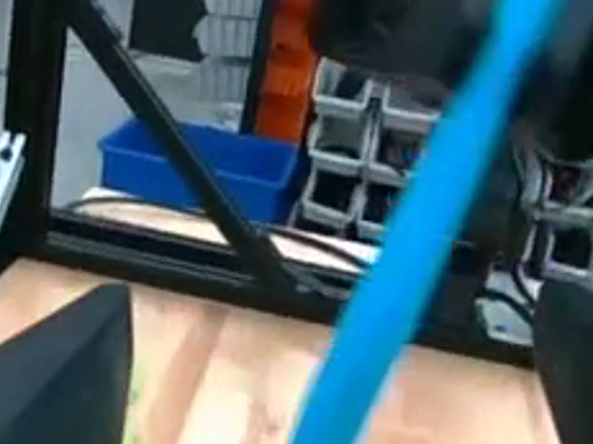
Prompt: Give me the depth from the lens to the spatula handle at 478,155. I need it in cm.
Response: 12.3 cm

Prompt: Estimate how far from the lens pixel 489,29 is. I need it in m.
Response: 0.122 m

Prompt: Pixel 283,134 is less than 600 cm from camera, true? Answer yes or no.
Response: yes

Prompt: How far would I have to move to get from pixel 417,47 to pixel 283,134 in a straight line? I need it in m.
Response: 2.565 m

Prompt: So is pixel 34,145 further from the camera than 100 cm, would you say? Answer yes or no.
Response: no

